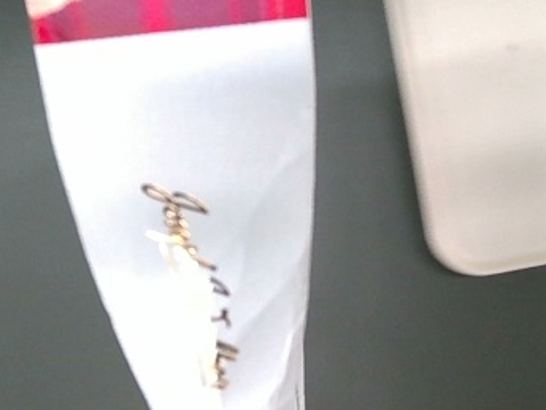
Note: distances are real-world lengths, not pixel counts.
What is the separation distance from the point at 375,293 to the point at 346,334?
35 millimetres

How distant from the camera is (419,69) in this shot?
378mm

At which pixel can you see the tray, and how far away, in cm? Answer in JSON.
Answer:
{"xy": [470, 234], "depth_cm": 39.2}

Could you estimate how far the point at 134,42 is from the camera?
9.0cm

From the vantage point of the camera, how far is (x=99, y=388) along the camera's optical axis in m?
0.438

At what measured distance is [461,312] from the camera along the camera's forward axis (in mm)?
403

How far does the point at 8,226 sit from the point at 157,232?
368 millimetres

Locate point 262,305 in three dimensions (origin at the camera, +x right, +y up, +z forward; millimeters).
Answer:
(-2, -16, 96)

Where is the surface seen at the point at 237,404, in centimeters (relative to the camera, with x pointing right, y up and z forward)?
(-0.6, -3.2, 9.6)

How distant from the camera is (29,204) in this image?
419 millimetres

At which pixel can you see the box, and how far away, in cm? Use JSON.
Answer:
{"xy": [184, 226], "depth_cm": 9.4}

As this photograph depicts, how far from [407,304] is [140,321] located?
1.090ft

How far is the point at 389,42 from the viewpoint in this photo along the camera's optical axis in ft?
1.244

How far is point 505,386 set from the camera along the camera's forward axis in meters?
0.409

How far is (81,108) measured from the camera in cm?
9.2

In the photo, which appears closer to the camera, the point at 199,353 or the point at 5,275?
the point at 199,353

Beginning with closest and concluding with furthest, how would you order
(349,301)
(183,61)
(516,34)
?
(183,61)
(516,34)
(349,301)

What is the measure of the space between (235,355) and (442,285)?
1.078 feet

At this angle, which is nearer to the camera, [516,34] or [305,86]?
[305,86]
